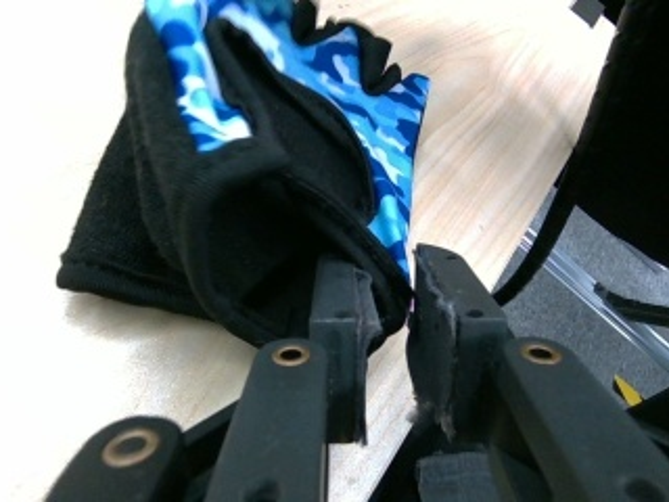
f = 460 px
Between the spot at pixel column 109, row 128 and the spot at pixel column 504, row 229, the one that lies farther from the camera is the spot at pixel column 504, row 229.
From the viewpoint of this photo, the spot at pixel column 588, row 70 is 26.8 cm away.
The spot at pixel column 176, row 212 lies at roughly 6.6 cm from the camera.
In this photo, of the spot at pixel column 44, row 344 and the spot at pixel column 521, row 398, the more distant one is the spot at pixel column 44, row 344.
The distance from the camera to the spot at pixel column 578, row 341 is 101.7 cm.
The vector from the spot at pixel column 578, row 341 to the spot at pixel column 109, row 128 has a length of 111.2 cm.
